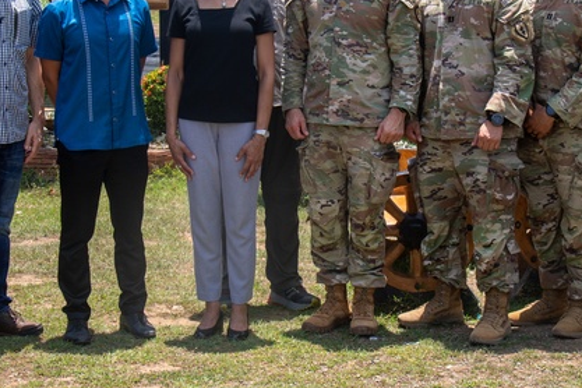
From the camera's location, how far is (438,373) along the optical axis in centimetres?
513

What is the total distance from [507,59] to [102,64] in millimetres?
1829

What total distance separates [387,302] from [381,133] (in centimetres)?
117

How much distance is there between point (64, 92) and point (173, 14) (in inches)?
24.1

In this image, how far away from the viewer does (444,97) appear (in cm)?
545

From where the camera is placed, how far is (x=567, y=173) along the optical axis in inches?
215

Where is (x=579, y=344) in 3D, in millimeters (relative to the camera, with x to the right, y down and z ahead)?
(1321, 686, 5525)

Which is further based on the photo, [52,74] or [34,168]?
[34,168]

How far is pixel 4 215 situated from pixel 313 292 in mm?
1819

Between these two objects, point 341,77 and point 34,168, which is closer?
point 341,77

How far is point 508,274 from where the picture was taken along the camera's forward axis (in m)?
5.58

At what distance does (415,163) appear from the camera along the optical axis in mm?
5757

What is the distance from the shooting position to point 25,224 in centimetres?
870

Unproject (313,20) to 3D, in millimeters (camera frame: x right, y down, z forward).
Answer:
(104, -805, 5604)

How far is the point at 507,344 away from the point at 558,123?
40.8 inches

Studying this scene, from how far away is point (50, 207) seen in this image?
366 inches

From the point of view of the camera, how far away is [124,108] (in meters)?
5.61

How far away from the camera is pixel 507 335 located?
5642 mm

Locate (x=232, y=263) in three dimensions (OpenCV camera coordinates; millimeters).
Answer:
(-270, 320, 5691)

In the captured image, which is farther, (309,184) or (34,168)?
(34,168)

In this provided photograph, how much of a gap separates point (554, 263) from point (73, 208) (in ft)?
7.46
